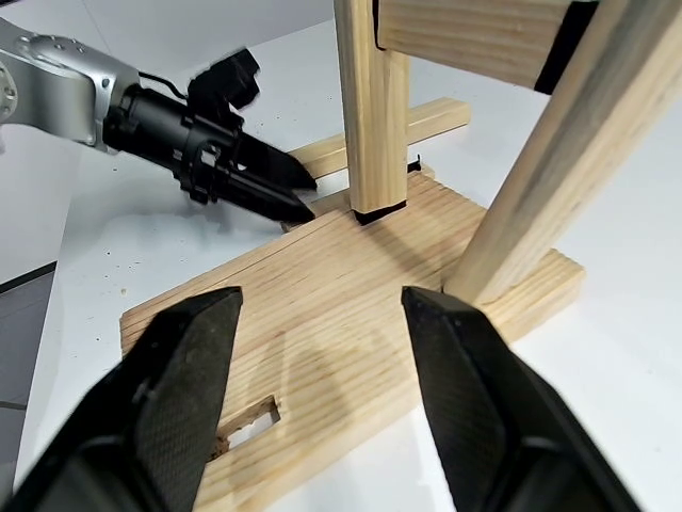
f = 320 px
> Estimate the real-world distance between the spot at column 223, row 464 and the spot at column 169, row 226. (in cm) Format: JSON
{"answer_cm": 24.2}
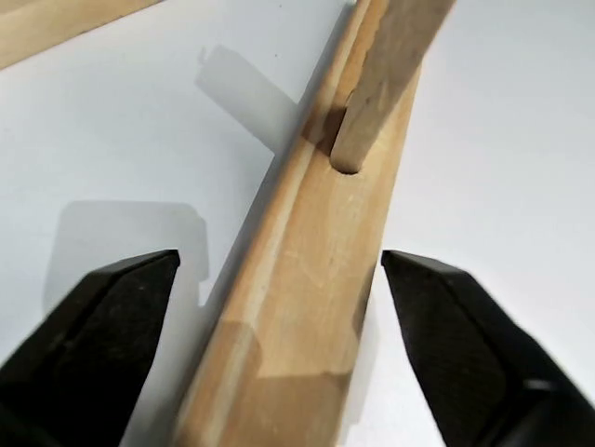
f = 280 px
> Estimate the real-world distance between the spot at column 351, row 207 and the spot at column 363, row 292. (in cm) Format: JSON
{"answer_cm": 2.9}
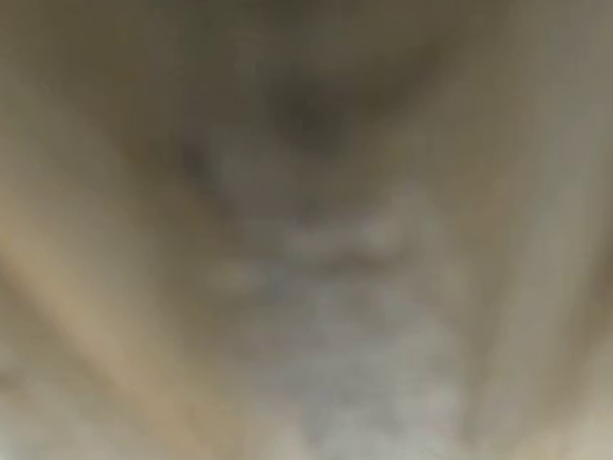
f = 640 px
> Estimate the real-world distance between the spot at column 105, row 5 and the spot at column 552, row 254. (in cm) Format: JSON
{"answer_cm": 3.4}
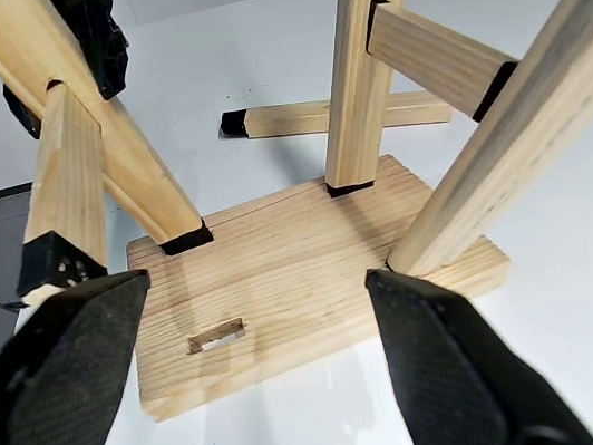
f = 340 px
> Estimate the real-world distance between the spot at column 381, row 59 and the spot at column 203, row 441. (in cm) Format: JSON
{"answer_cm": 23.3}
